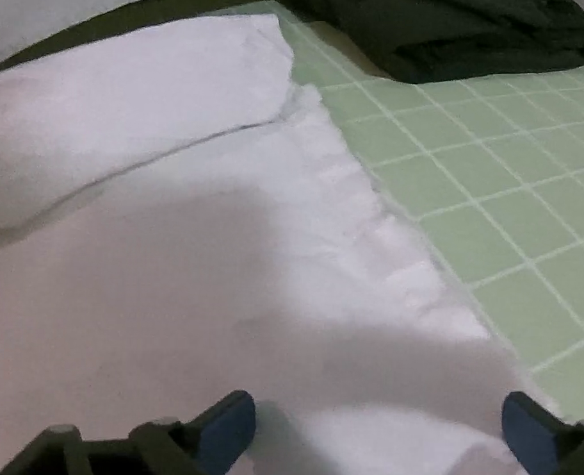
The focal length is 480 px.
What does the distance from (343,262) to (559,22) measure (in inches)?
14.23

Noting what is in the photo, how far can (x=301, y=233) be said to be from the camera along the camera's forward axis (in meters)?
0.24

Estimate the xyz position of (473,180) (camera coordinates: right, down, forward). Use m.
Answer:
(0.109, -0.036, 0.273)

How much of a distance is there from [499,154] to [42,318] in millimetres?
293

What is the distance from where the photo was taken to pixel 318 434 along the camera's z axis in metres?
0.17

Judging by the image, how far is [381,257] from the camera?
0.23m

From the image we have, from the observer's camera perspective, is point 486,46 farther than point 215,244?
Yes

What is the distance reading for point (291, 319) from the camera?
20.9cm

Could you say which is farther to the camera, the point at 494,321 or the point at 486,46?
the point at 486,46

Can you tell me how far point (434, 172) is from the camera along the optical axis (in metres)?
0.28

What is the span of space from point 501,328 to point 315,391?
3.45 inches

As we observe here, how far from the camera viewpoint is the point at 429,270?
0.22 m

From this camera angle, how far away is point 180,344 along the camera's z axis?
0.21 meters

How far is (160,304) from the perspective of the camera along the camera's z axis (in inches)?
8.76

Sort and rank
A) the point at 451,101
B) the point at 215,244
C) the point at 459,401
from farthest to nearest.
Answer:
the point at 451,101
the point at 215,244
the point at 459,401

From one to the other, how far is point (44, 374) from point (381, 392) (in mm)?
157

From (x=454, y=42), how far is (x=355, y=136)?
144 millimetres

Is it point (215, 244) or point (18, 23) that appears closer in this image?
point (215, 244)

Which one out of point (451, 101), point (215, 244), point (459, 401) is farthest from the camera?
point (451, 101)

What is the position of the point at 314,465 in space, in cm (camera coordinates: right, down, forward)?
(0.6, 8.3, 16.2)

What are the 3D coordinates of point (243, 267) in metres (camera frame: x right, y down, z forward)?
(-0.024, 0.014, 0.233)

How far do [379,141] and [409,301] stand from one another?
131mm

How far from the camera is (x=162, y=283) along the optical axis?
23.1 centimetres
